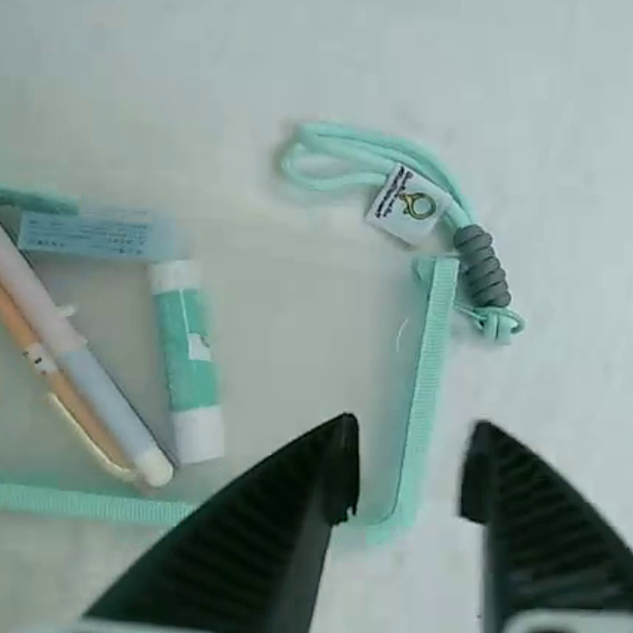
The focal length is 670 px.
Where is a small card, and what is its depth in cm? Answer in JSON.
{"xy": [411, 203], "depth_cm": 32.1}
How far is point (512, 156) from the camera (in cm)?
33.3
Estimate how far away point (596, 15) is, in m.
0.34
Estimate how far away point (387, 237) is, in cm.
32.3
